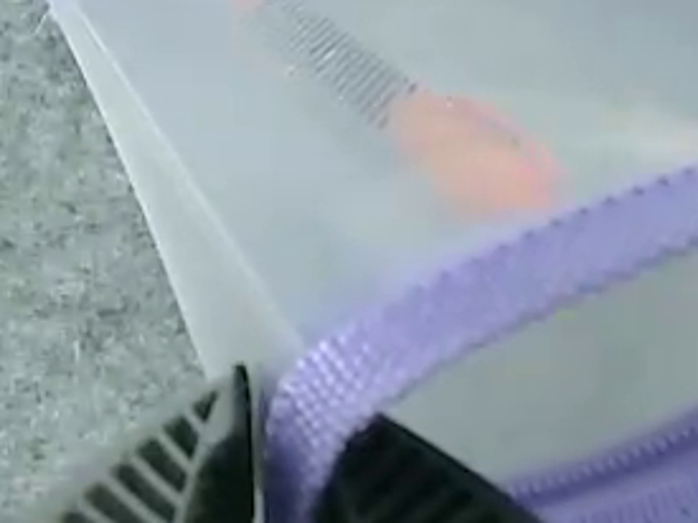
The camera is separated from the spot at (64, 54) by eleven inches.
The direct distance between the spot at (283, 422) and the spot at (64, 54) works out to eight inches.
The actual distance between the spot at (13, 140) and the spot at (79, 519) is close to eight inches.
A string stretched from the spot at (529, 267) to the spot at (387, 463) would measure one inch.
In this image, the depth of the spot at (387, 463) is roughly four inches.
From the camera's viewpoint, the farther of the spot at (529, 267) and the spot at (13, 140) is the spot at (13, 140).
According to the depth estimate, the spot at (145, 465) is four inches from the camera.
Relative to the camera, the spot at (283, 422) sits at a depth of five inches.
